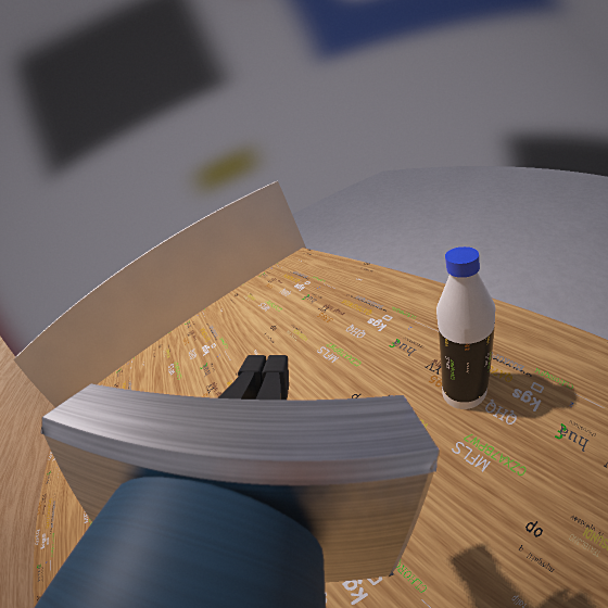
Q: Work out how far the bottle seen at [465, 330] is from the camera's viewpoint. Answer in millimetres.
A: 212 millimeters
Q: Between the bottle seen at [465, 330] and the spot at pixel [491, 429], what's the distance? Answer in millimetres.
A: 134 millimeters
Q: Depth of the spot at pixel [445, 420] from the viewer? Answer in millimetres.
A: 272 millimeters
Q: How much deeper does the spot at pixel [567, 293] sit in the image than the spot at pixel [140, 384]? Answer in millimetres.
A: 481 millimeters
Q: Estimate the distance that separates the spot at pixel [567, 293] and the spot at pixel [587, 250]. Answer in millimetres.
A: 625 millimeters
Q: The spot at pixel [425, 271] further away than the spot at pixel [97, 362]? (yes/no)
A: yes
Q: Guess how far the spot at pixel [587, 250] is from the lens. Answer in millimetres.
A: 1204 millimeters
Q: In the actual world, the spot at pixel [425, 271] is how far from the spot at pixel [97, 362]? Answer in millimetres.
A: 1906 millimeters
